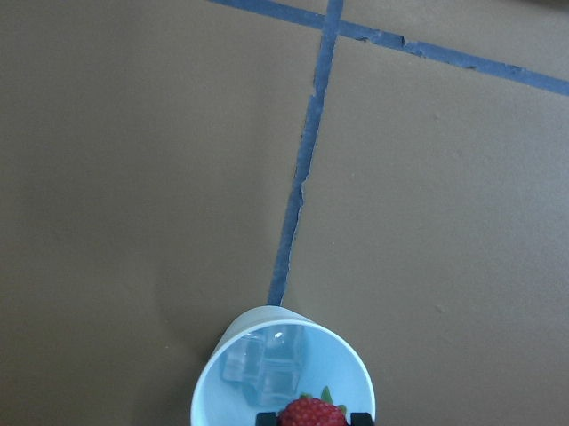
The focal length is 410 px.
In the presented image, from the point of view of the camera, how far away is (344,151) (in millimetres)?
262

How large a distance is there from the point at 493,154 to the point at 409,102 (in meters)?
0.067

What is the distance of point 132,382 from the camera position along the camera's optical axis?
24.4cm

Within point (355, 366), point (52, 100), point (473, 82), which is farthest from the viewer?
point (473, 82)

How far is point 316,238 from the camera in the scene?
25.9cm

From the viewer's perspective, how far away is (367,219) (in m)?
0.263

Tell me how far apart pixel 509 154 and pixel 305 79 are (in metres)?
0.146

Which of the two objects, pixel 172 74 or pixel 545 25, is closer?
pixel 172 74

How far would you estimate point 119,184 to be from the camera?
0.245 m

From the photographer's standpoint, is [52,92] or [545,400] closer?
[52,92]

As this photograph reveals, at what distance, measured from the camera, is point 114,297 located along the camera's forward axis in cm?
24.3

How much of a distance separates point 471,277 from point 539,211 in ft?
0.216

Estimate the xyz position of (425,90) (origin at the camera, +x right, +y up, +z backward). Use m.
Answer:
(0.091, 0.081, -0.269)

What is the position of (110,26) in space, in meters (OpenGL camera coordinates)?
(-0.103, 0.113, -0.245)

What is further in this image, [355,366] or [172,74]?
[172,74]

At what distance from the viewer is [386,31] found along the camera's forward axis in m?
0.266

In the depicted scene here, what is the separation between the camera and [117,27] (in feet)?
0.805

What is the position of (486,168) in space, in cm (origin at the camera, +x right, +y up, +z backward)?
(13.4, 3.1, -27.4)

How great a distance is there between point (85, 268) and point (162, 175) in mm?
70

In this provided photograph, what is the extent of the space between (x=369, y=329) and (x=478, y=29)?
211mm

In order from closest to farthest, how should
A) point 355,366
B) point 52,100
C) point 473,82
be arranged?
point 355,366 → point 52,100 → point 473,82

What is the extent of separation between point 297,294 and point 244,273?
0.035 m

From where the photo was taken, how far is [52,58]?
0.241 m
